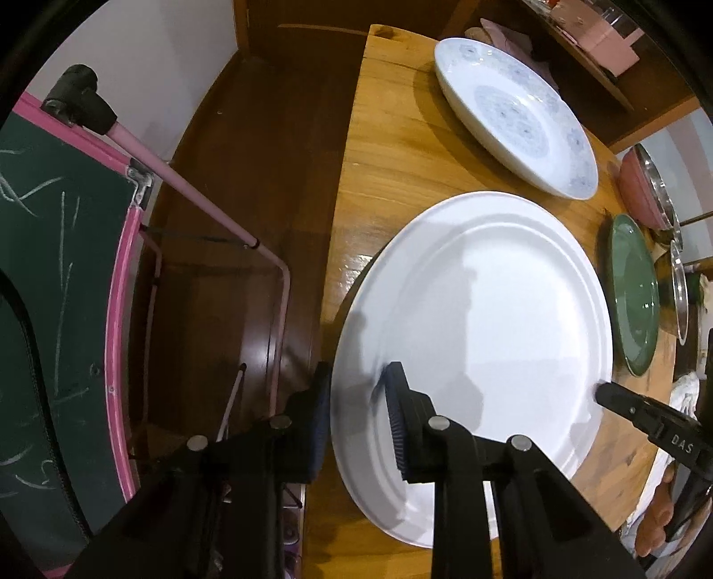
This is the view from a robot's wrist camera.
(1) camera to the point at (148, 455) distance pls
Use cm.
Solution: It's 61.4 centimetres away.
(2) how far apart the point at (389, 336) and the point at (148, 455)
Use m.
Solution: Roughly 0.992 metres in a straight line.
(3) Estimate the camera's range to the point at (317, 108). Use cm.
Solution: It's roughly 84.1 centimetres from the lens.
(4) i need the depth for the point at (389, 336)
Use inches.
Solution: Somewhere near 4.9 inches.
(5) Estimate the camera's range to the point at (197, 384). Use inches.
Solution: Roughly 27.0 inches.
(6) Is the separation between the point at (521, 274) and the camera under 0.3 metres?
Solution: Yep.
